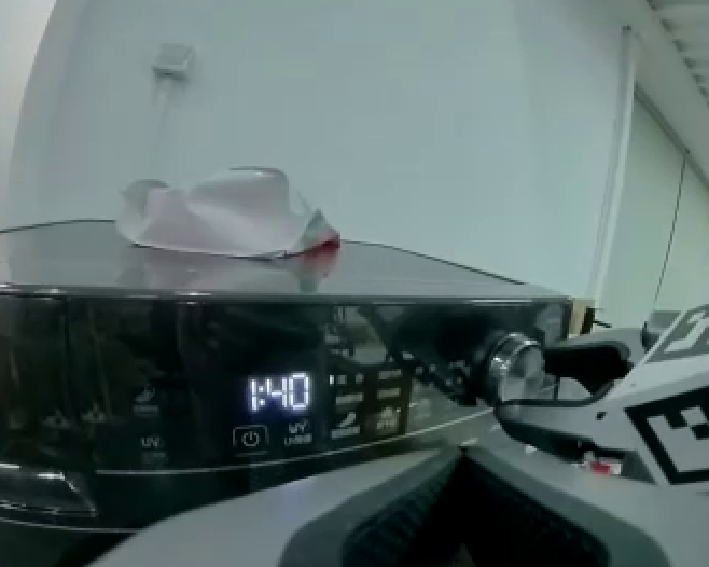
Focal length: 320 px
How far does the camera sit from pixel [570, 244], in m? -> 1.306 m
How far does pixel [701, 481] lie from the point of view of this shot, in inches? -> 2.8 in
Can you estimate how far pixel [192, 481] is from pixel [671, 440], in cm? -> 23.0 cm
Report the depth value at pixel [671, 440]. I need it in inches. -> 3.2 in
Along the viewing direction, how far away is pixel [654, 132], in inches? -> 65.8 in
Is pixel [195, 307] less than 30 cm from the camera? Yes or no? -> yes
